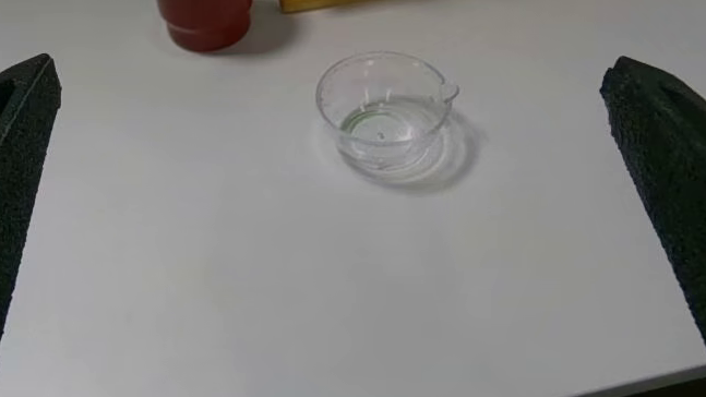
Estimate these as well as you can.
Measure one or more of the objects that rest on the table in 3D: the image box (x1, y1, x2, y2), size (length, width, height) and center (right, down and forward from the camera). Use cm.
clear glass beaker: [315, 51, 459, 173]; [8.8, 7.2, 2.9]; [2.5, -6.1, 48.5] cm

